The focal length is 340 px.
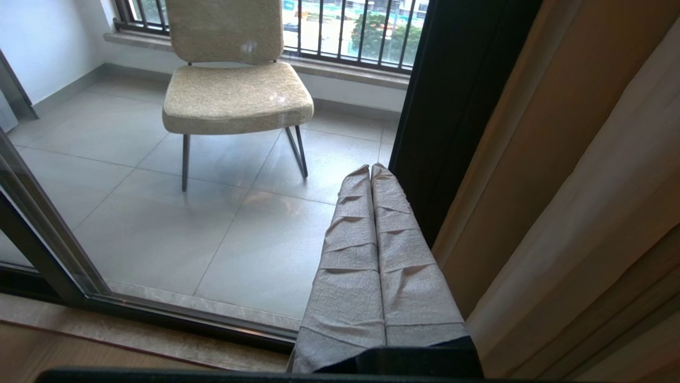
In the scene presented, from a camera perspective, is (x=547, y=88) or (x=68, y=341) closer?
(x=547, y=88)

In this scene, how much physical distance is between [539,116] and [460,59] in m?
0.13

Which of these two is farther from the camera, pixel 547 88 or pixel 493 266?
pixel 493 266

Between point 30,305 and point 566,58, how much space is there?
1.55 m

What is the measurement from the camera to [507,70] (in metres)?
0.46

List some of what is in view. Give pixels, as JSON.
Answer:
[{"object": "stone sill", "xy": [159, 340]}, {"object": "curtains", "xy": [584, 186]}]

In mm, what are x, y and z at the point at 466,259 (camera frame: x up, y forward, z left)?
(-101, 559, -200)

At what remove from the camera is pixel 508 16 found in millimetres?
419

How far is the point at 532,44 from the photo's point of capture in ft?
1.41

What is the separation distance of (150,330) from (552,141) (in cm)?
128.5

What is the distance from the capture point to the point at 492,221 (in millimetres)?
501

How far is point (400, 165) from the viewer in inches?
23.43

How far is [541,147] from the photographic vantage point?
0.42 metres

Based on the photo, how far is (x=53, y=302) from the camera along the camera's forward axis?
114.1 cm

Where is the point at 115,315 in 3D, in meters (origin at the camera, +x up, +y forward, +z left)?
(-0.397, 1.158, 0.771)

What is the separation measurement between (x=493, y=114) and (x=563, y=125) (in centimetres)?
11.6

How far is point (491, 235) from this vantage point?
515mm

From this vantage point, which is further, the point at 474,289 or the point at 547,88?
the point at 474,289
